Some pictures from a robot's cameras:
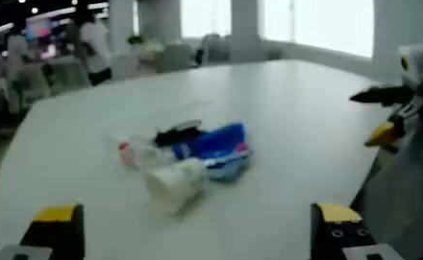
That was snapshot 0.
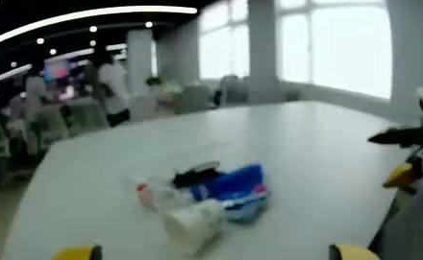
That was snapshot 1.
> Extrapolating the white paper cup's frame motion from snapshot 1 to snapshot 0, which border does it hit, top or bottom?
top
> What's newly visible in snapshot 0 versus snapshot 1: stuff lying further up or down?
down
